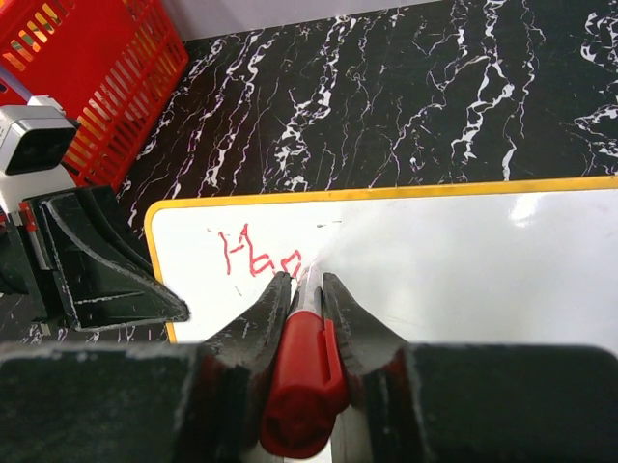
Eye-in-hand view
depth of the red marker at <300, 386>
I need it in m. Leave out the unit.
0.069

For this image, determine the depth of the surface at <414, 68>. I need it in m. Leave out the unit.
0.476

The surface at <15, 178> and the surface at <437, 256>: which is further from the camera?
surface at <15, 178>

How far is the surface at <250, 214> from me, looking through this camera? I need it in m. Leave out the unit.
0.236

